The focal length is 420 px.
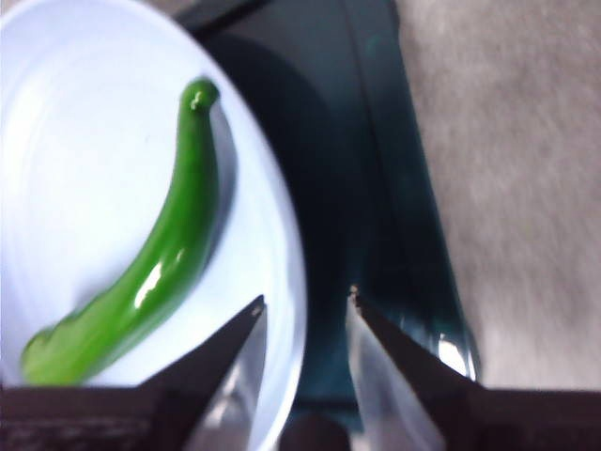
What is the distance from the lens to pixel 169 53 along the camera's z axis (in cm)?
14.7

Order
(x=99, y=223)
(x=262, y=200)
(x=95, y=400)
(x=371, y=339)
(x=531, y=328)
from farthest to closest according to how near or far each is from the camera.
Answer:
(x=99, y=223)
(x=262, y=200)
(x=531, y=328)
(x=371, y=339)
(x=95, y=400)

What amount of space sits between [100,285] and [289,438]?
112 mm

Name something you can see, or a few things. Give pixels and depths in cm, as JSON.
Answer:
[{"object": "pepper", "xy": [160, 269], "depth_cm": 14.9}]

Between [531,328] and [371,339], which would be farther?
[531,328]

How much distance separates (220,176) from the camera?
0.503 feet

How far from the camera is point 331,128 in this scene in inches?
5.60

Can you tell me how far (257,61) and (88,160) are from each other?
0.094m

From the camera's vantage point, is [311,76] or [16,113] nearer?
[311,76]

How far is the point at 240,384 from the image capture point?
0.096 metres

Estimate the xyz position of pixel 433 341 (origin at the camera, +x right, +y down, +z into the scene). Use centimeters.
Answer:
(4.0, 3.7, 13.5)

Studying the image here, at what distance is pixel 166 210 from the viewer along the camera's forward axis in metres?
0.148

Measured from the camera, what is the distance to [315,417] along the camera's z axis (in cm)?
16.4

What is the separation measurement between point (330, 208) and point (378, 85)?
0.140ft

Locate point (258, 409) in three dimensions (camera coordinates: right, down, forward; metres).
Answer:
(-0.018, 0.066, 0.152)

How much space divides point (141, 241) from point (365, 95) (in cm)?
11.6

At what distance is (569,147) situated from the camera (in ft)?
0.378

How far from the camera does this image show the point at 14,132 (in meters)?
0.194
